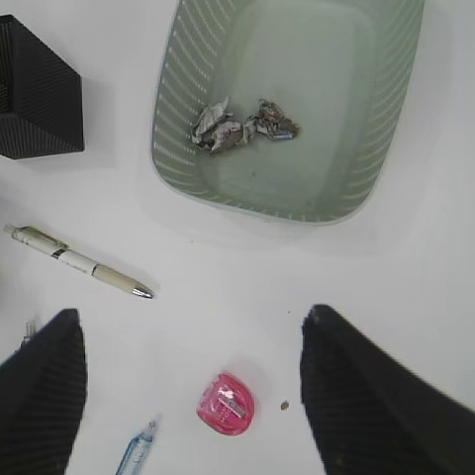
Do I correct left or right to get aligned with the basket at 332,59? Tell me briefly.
Right, that's it.
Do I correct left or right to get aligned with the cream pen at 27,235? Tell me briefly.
Left, that's it.
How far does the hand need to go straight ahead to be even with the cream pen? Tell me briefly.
0.287 meters ahead.
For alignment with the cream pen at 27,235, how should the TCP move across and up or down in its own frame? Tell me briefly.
You'd move 0.138 meters left and 0.117 meters down.
